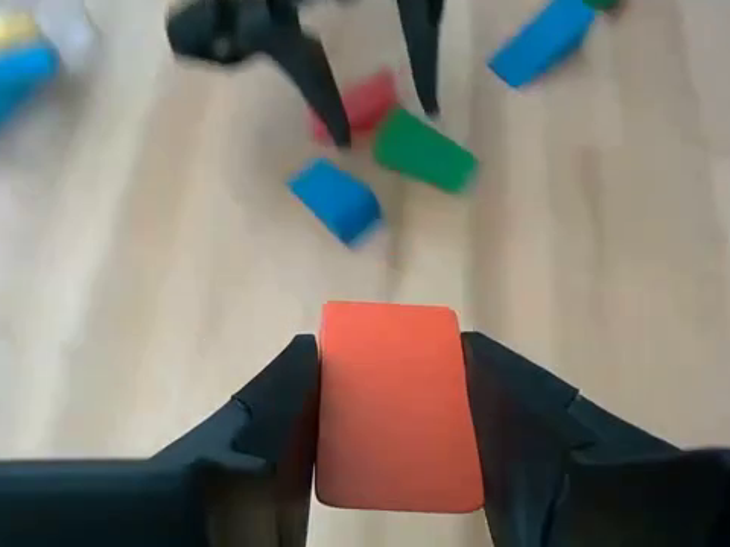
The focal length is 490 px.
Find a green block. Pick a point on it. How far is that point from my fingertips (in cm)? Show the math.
Where the fingertips would meet: pixel (376, 364), depth ≈ 11.0 cm
Green block: pixel (415, 151), depth ≈ 30.8 cm
Forward = object depth - fingertip depth = 30.8 - 11.0 = 19.8 cm
Right of the fingertips ≈ 4.3 cm
Down from the fingertips ≈ -9.9 cm
Total distance = √(forward² + right² + down²) = √(19.8² + 4.3² + (-9.9)²) = 22.6 cm
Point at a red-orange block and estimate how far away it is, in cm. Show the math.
Position in the image: (396, 445)
Edges: (399, 306), (399, 509)
Size in the image = 509 - 306 = 203 px
Real size ≈ 3.7 cm
Distance = focal length · real size / size in the image = 490 · 3.7 / 203 = 8.9 cm
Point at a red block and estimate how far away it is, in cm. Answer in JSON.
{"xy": [368, 99], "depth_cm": 32.0}
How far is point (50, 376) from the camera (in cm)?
29.8
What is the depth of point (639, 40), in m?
0.340
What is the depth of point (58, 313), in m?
0.313
